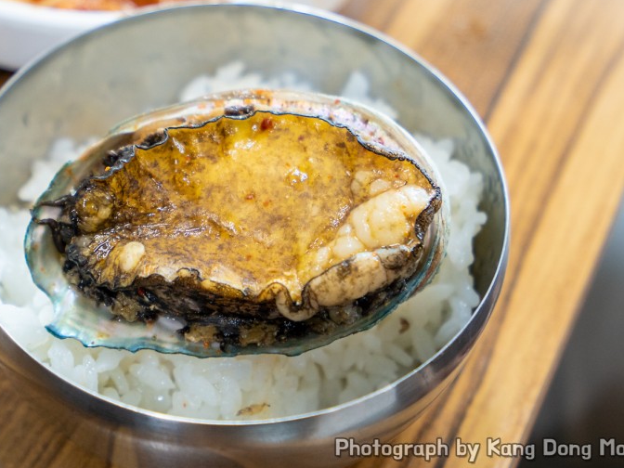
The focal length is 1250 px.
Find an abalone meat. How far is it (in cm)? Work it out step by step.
Pixel: (239, 227)
Edges: (30, 255), (439, 200)
Span in the image = sqrt((439 - 30)**2 + (255 - 200)**2) = 413 px
Physical span ~ 7.6 cm
Depth = focal length * physical span / span in the image = 1250 * 7.6 / 413 = 23.0 cm
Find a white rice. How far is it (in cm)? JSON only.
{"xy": [243, 371], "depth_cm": 24.5}
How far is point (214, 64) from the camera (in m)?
0.294
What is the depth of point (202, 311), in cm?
22.7
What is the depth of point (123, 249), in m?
0.227
